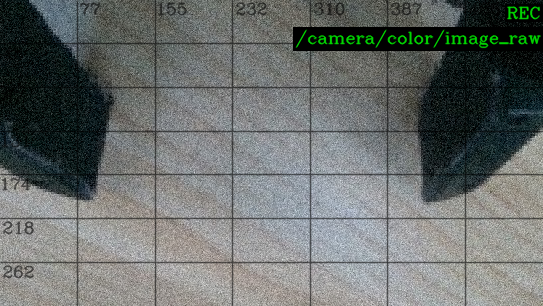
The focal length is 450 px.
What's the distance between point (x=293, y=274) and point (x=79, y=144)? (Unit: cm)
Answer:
about 6.8 centimetres
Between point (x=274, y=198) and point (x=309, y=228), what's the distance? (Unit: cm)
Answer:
about 1.3 centimetres
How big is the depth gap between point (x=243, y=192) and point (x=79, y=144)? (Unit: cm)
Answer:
about 3.2 centimetres
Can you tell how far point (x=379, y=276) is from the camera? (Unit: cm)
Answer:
about 12.3 centimetres
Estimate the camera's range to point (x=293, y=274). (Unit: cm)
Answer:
about 12.4 centimetres
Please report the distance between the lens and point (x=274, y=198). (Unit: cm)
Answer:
about 11.5 centimetres
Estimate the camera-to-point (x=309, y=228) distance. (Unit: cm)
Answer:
about 11.8 centimetres
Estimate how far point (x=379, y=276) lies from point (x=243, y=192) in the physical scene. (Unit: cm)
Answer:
about 4.6 centimetres
